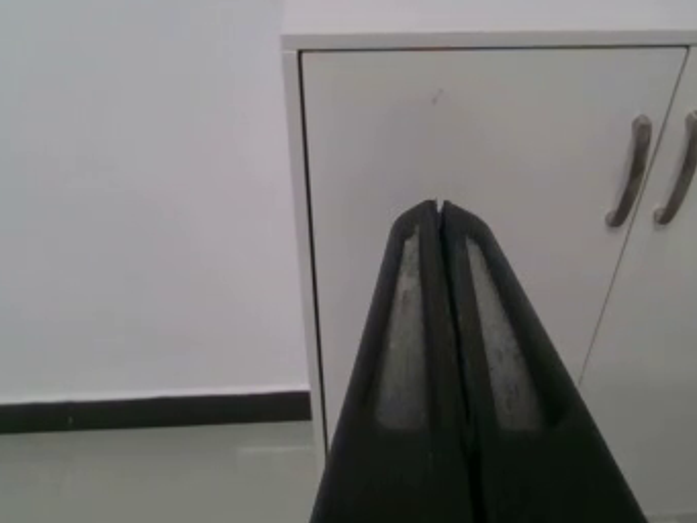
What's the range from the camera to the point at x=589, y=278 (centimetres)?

Around 51.4 centimetres.

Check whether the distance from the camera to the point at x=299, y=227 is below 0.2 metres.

no

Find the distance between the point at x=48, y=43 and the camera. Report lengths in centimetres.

Roughly 63.9 centimetres.

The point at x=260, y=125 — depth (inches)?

27.6 inches.

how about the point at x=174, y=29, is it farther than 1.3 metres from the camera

no

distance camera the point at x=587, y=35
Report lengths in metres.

It's 0.377 metres away.

